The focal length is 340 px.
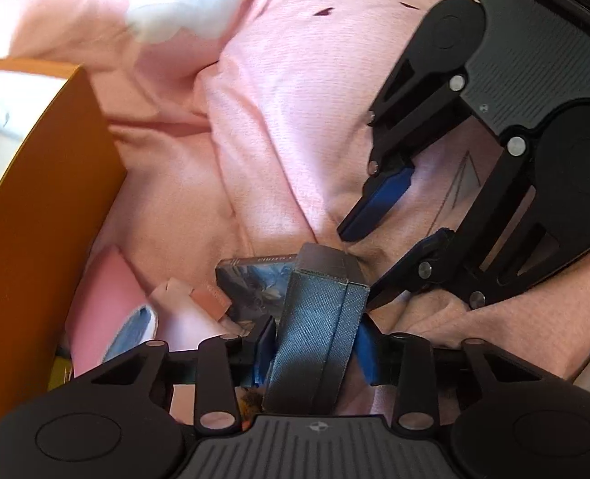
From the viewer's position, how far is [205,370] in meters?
0.081

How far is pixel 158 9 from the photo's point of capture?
20.8cm

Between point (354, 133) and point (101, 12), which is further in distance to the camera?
point (101, 12)

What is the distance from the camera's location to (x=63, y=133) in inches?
5.90

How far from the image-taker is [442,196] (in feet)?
0.500

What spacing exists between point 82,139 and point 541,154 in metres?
0.229

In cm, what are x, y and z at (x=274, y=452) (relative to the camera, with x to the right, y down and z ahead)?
(-0.4, 3.8, 5.2)

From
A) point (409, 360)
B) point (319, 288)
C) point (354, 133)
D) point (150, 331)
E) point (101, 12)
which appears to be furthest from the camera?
point (101, 12)

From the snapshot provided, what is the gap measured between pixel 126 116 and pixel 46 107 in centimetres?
11.0

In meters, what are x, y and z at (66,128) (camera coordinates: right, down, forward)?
(-0.130, -0.062, 0.152)

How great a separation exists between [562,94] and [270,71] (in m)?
0.183

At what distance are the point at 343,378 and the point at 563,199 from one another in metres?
0.107

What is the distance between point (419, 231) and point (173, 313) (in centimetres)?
13.8

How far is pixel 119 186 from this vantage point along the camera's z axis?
9.35 inches

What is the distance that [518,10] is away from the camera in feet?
0.272

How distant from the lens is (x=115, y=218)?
0.230 meters

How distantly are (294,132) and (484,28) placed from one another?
138mm

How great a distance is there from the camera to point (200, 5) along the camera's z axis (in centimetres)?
22.1

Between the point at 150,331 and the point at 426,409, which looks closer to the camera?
the point at 426,409

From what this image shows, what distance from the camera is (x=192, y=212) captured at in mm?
233

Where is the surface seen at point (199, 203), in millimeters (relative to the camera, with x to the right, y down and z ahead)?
(-68, -26, 234)

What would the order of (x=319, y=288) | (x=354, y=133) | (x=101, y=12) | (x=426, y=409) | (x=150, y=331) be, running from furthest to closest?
(x=101, y=12) > (x=354, y=133) > (x=150, y=331) > (x=319, y=288) > (x=426, y=409)

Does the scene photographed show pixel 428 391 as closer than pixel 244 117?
Yes
